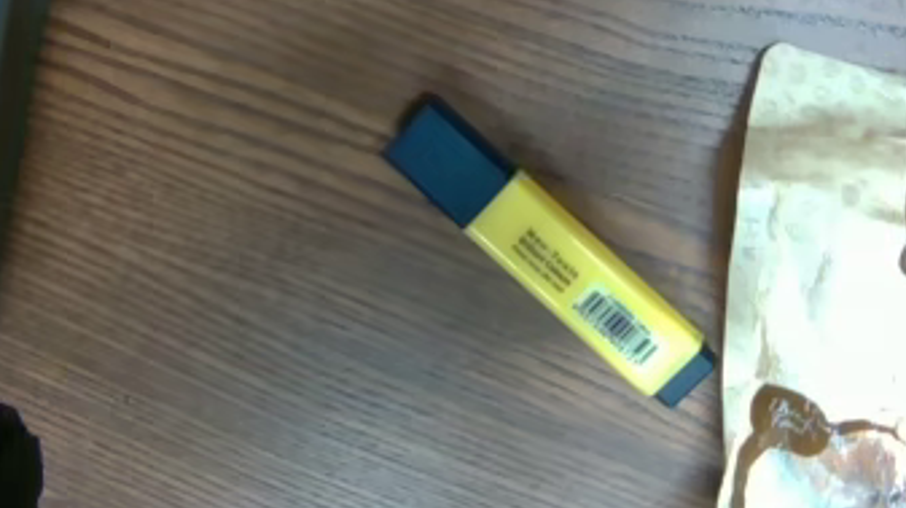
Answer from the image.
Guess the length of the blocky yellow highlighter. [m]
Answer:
Lengthwise, the blocky yellow highlighter comes in at around 0.114 m.
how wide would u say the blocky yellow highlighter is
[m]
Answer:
The estimated width of the blocky yellow highlighter is 0.024 m.
